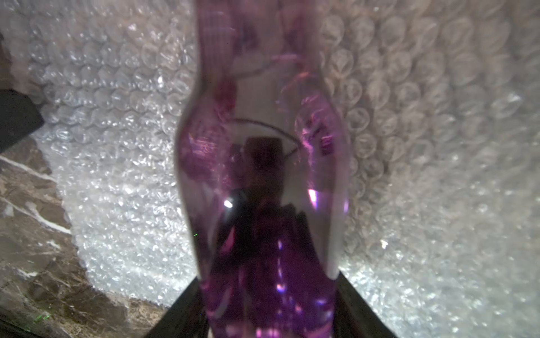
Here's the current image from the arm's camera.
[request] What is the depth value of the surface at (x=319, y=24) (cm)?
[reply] 7.2 cm.
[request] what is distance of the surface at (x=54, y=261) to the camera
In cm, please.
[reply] 16.3 cm.
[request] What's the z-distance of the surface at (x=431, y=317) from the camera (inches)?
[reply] 4.2 in.
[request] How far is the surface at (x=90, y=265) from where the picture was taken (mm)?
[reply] 155 mm.
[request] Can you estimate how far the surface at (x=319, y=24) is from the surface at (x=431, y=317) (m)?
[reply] 0.152 m.
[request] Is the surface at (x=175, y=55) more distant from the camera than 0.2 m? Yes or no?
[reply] No.
